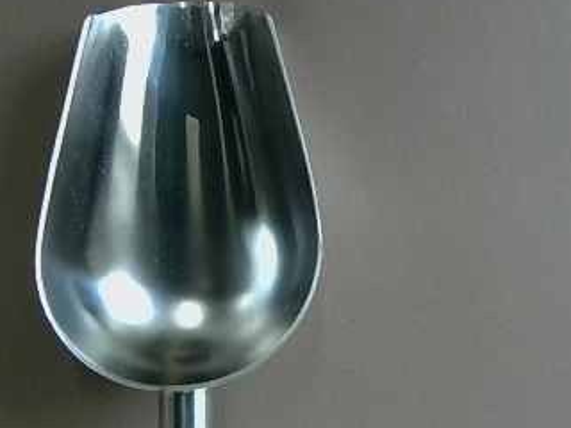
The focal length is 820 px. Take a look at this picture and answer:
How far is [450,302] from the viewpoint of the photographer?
12.67 inches

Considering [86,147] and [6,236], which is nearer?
[86,147]

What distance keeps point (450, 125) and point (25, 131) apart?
166 mm

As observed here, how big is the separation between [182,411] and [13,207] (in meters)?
0.103

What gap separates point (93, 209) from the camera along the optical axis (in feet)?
0.990

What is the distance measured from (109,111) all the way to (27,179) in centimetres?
4.7

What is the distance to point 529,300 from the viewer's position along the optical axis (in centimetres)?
32.1

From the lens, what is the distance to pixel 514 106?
321mm

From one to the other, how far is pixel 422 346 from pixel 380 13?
133 millimetres

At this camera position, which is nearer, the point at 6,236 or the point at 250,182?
the point at 250,182

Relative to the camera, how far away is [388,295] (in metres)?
0.323

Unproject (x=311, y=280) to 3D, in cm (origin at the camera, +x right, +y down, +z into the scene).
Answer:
(0.9, 2.3, 28.5)

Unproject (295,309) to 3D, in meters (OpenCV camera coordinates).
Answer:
(0.004, 0.033, 0.287)

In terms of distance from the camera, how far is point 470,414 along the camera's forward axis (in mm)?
321

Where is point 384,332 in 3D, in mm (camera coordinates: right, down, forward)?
(39, 46, 323)

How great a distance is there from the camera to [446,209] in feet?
1.056

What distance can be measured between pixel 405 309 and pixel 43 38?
0.581 ft

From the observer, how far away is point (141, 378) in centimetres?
27.6

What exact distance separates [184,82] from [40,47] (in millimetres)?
62

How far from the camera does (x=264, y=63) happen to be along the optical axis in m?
0.306
